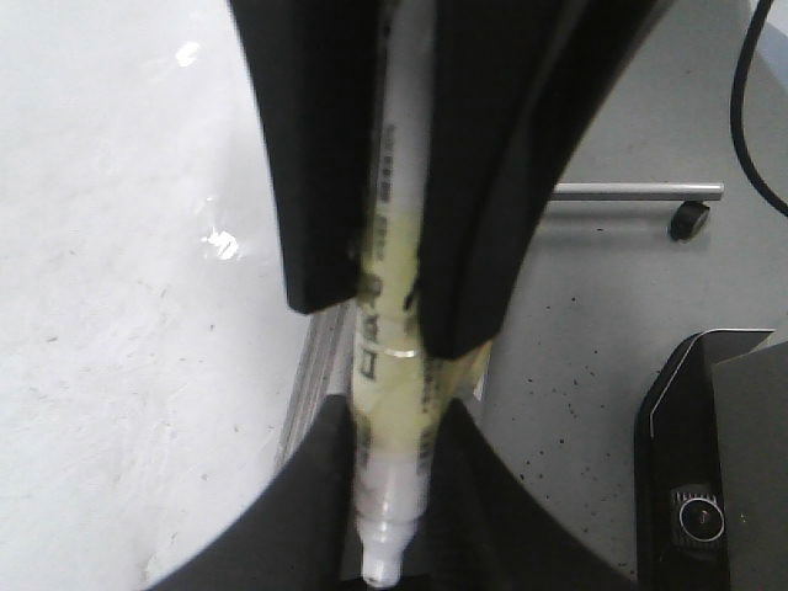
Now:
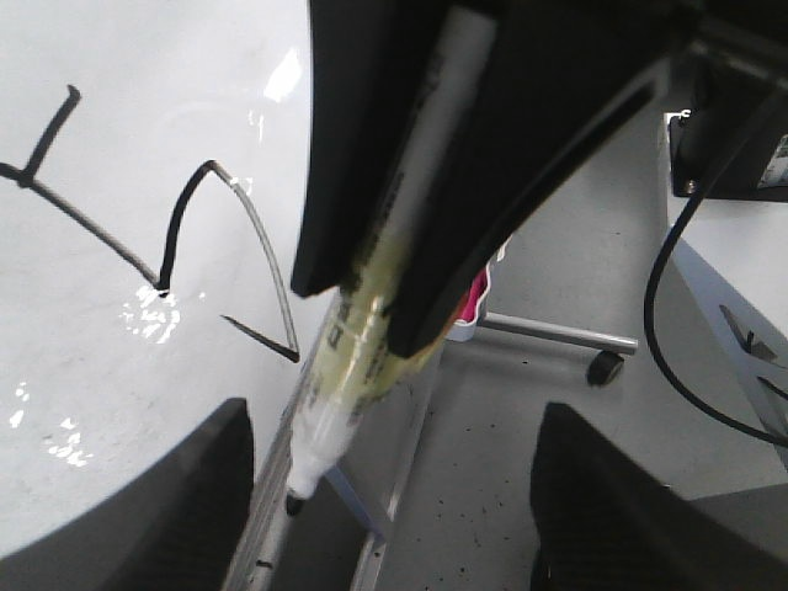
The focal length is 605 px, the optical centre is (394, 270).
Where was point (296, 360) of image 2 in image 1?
hidden
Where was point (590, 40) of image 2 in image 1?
moved
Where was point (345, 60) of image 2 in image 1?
moved
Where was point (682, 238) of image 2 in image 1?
[766, 31]
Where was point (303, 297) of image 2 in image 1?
moved
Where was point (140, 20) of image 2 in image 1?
out of view
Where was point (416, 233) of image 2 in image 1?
moved
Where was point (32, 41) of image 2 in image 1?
out of view
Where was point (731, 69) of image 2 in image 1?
moved
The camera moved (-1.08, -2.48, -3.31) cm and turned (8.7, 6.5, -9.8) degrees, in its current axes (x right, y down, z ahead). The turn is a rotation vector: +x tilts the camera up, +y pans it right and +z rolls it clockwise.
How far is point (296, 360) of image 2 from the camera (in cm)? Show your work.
Same point in image 1: hidden, so can't triangulate
Estimated depth ≈ 26.6 cm
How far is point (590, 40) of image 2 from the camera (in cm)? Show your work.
Same point in image 1: it moved, so can't triangulate
Estimated depth ≈ 8.5 cm
